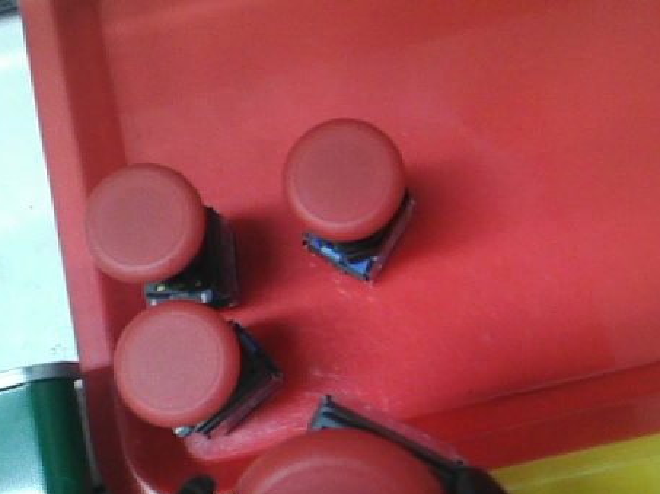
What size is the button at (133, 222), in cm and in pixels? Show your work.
Actual size ≈ 3.7 cm
Edge pixels: (85, 222), (204, 222)
Apparent size = 204 - 85 = 119 px
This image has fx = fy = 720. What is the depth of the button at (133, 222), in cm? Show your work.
Distance = focal length × actual size / apparent size = 720 × 3.7 / 119 = 22.4 cm
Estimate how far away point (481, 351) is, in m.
0.282
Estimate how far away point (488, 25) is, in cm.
30.6
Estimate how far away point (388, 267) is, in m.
0.292
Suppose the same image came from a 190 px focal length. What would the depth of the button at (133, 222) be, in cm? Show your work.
Distance = focal length × actual size / apparent size = 190 × 3.7 / 119 = 5.9 cm
